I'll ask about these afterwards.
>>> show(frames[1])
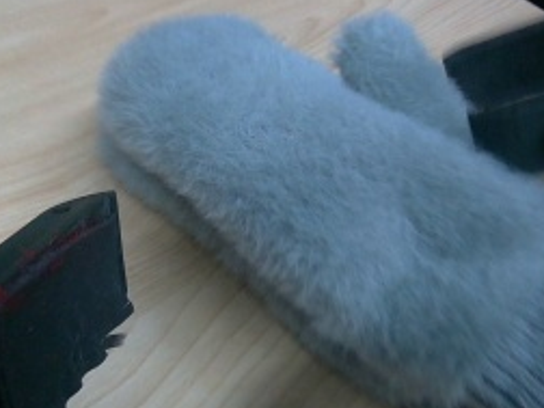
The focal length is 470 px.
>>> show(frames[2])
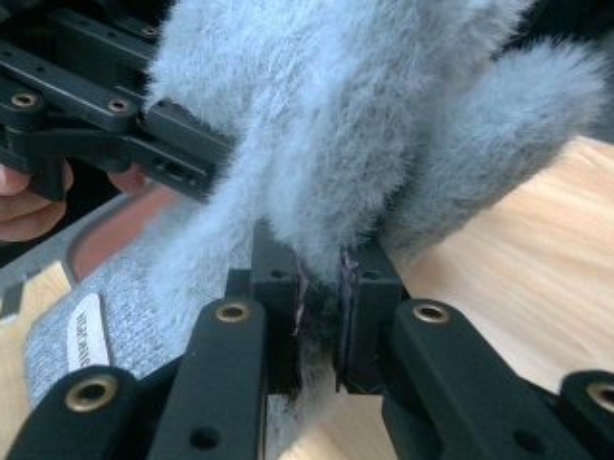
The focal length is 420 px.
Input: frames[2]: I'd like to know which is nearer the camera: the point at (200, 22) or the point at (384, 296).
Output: The nearer one is the point at (384, 296).
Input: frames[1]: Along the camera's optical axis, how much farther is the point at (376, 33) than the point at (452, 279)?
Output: 3.8 cm farther.
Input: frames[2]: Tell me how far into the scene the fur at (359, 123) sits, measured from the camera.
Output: Roughly 9.5 cm from the viewpoint.
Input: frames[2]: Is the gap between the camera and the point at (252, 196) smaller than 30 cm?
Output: Yes
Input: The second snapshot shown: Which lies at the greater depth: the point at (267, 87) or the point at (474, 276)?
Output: Looks like the point at (474, 276).
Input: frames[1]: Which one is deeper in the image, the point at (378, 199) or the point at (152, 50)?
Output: The point at (152, 50) sits farther back.
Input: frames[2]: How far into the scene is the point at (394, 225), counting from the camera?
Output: Depth: 9.5 cm.
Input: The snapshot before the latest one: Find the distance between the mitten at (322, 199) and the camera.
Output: Approximately 12.9 cm.
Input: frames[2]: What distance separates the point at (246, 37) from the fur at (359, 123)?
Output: About 4.2 cm apart.
